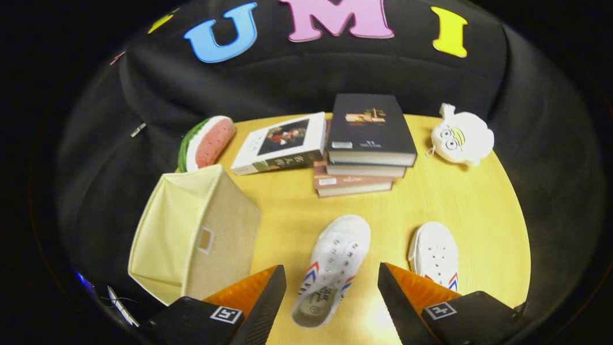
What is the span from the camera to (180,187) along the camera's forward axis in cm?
38.2

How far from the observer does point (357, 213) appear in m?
0.372

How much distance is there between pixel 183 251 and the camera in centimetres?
37.1

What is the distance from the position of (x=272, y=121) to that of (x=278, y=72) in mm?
239

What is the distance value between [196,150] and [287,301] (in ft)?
1.719

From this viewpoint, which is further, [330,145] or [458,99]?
[458,99]

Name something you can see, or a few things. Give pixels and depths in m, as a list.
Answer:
- beige fabric storage box [194,237]: 0.214 m

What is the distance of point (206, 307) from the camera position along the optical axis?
0.063 meters

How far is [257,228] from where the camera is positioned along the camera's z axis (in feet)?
1.289

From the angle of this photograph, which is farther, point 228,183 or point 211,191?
point 228,183

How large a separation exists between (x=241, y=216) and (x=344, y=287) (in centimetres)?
23.4

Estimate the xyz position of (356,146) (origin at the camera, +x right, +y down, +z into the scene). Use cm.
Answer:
(9.0, -5.6, 33.7)

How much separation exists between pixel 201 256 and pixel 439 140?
22.91 inches

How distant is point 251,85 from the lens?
0.700 m

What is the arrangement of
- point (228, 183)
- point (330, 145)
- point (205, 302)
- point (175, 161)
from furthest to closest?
point (175, 161) > point (330, 145) > point (228, 183) > point (205, 302)

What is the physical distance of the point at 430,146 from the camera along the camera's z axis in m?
0.472

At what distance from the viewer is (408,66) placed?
0.536 metres

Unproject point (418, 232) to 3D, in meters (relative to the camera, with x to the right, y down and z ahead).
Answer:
(0.195, 0.118, 0.273)
